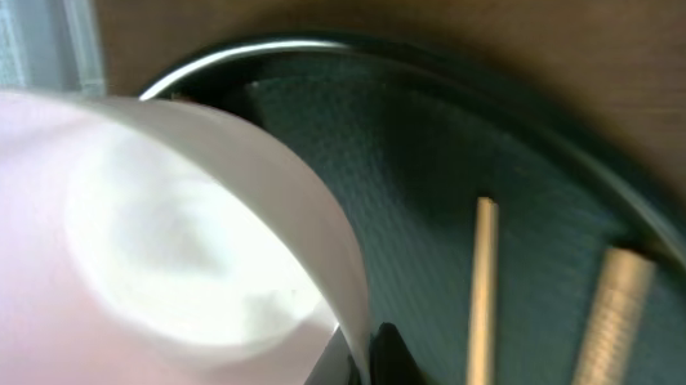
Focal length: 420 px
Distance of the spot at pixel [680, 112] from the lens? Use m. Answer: That's 0.117 metres.
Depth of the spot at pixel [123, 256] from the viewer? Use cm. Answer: About 13.6 centimetres.
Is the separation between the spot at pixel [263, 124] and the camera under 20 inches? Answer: yes
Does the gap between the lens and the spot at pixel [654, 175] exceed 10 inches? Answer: no
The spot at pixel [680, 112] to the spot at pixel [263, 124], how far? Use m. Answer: Close to 0.152 metres.
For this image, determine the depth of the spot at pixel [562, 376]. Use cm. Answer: Depth: 14.6 centimetres.
